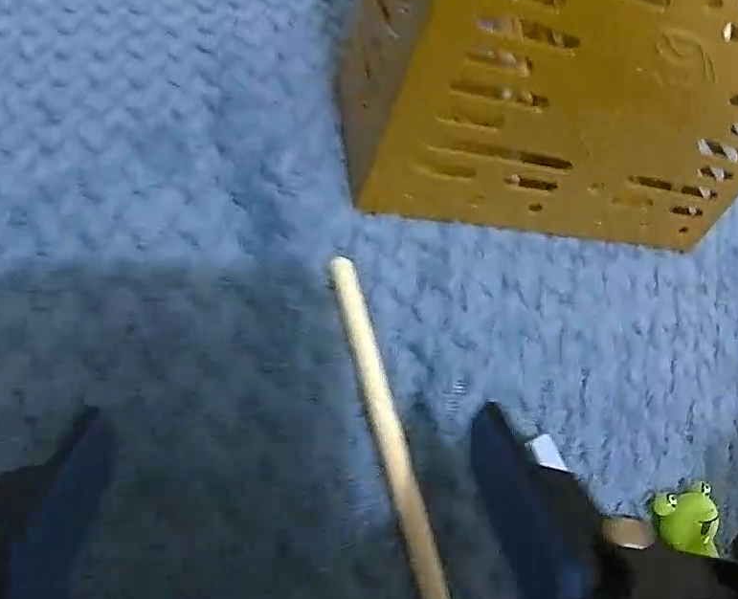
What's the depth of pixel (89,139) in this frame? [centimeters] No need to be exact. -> It's roughly 17 centimeters from the lens.
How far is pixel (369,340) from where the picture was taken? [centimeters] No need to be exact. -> Depth: 16 centimeters.
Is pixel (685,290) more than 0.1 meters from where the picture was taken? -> Yes
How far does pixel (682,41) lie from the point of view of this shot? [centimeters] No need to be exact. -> Close to 14 centimeters.
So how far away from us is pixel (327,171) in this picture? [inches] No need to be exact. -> About 8 inches.
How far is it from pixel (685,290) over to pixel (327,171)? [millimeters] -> ~148 millimeters
